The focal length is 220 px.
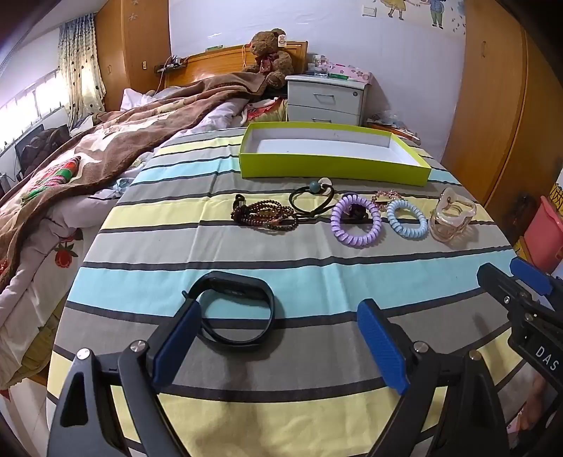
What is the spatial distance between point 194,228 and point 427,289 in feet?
0.74

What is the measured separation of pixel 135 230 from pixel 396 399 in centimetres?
28.3

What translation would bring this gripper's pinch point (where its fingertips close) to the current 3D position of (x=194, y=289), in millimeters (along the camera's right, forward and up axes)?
(-61, 15, 0)

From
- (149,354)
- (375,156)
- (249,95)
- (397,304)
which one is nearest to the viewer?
(149,354)

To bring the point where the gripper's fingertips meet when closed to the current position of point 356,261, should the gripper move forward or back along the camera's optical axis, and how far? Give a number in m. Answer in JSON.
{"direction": "forward", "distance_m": 0.046}

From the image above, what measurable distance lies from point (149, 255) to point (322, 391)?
18.4 centimetres

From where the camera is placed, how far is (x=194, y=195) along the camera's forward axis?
244mm

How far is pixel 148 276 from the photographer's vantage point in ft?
0.54

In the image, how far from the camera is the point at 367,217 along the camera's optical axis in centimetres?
21.4

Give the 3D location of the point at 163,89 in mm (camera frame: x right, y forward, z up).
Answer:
(-1146, 1520, 1519)

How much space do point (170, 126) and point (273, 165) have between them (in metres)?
0.72

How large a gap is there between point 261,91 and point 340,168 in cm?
101.3

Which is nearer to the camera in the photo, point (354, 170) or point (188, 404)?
point (188, 404)

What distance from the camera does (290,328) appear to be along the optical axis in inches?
5.42

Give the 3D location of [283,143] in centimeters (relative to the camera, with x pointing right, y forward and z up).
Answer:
(0.8, 34.6, 17.0)

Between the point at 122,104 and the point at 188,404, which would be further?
the point at 122,104

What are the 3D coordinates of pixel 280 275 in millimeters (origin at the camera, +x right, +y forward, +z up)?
(2, 168, -26)

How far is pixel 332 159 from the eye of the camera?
0.24 meters

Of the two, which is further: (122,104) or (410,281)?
(122,104)

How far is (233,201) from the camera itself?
0.760 feet

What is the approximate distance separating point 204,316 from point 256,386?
0.202 ft

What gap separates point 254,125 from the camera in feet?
1.13

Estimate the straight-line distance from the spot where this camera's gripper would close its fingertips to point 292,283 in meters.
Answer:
0.03

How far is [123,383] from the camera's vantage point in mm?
46

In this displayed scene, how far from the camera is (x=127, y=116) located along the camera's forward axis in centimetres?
102.1

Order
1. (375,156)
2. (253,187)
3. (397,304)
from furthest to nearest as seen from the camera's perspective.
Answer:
(375,156) > (253,187) > (397,304)

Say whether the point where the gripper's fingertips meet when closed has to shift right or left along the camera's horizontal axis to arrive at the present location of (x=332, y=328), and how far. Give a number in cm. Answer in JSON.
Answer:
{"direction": "right", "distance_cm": 3.7}
